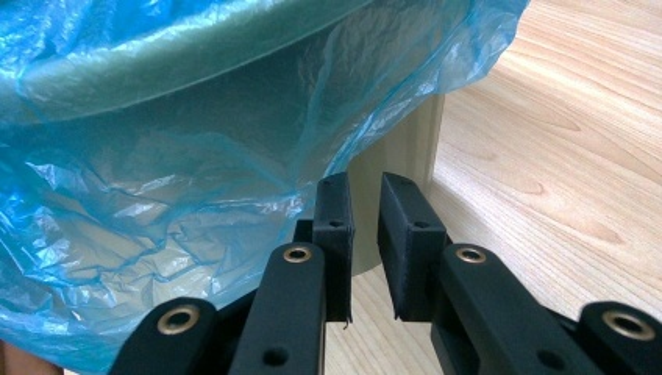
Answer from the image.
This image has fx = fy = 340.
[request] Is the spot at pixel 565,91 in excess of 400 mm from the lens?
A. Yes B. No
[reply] B. No
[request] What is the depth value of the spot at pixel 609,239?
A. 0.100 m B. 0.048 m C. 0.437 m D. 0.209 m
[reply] D. 0.209 m
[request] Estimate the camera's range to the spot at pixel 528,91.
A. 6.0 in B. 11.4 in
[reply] B. 11.4 in
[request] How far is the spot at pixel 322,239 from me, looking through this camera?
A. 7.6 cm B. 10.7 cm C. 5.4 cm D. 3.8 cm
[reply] A. 7.6 cm
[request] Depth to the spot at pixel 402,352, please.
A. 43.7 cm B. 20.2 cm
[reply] B. 20.2 cm
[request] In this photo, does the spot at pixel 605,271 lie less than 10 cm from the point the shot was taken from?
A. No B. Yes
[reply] A. No
